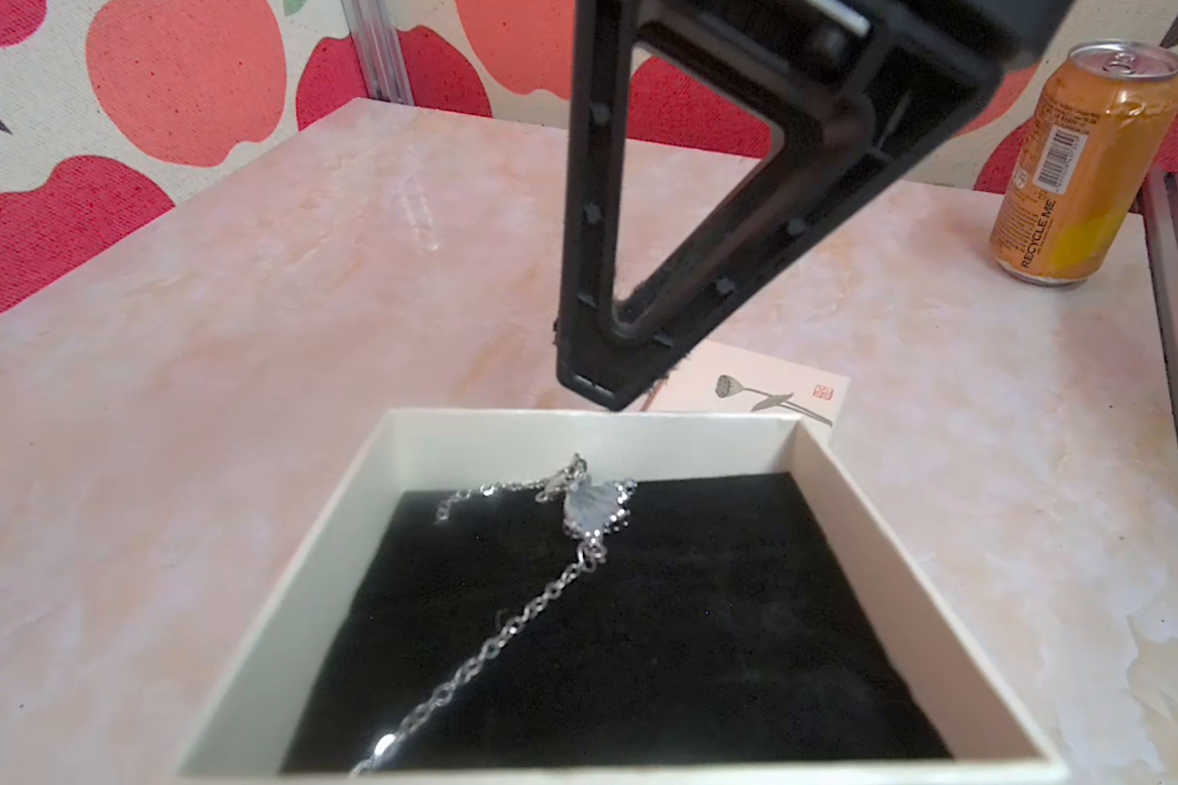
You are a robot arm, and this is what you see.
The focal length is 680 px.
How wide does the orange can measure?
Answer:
about 2.7 in
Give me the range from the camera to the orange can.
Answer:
about 14.6 in
